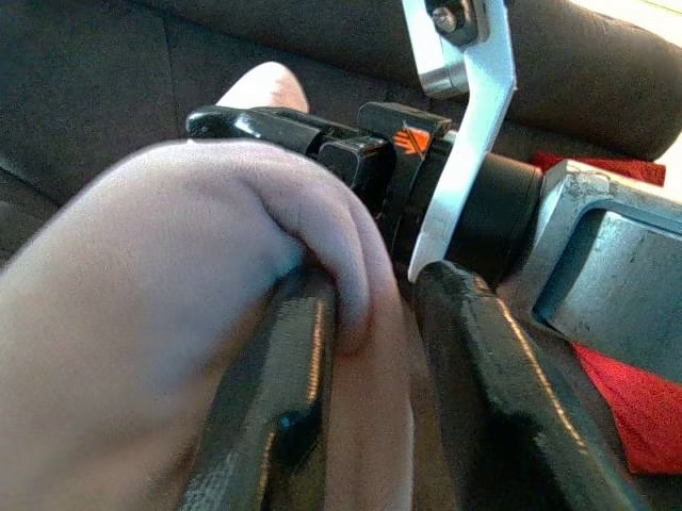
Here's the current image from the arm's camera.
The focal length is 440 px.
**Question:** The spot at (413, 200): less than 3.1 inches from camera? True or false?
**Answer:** false

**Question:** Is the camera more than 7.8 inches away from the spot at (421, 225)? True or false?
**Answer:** false

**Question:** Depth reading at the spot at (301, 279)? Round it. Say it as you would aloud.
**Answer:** three inches

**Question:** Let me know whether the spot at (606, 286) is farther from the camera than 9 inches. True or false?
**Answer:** false

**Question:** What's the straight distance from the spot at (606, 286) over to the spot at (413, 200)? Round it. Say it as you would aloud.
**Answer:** two inches

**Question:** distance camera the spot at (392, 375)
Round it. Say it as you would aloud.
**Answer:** four inches

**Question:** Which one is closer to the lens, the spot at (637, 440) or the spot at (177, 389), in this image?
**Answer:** the spot at (177, 389)

